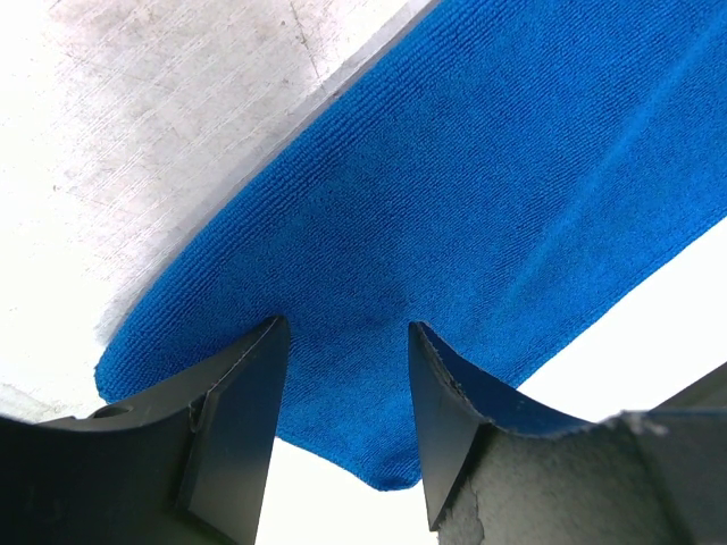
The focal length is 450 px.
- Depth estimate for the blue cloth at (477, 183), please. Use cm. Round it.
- 14 centimeters
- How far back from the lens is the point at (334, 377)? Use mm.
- 171 millimeters
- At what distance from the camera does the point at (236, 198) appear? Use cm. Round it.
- 12 centimeters
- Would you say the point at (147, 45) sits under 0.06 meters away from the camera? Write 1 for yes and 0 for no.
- 0
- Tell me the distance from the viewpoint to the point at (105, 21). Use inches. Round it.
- 4 inches
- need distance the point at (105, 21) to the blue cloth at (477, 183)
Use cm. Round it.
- 11 centimeters
